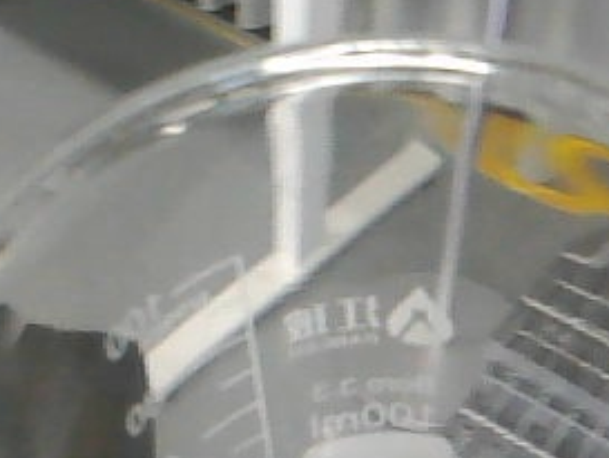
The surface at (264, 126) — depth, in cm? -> approximately 11.8 cm
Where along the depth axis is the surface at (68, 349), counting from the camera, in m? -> approximately 0.111 m
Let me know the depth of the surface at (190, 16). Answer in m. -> approximately 2.129 m
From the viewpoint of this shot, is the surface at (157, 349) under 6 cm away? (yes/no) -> no
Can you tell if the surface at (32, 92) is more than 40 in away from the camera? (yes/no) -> yes
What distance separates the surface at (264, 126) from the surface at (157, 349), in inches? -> approximately 1.1 in
